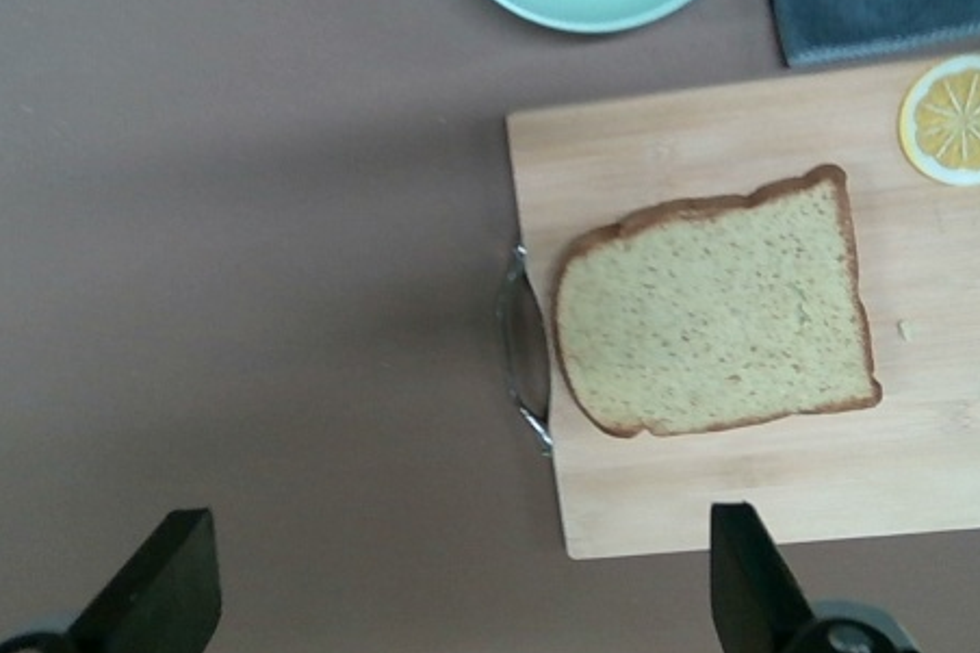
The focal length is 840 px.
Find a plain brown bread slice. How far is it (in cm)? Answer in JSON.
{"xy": [716, 304], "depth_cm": 38.7}
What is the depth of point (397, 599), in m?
0.467
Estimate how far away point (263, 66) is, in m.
0.402
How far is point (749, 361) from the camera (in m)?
0.393
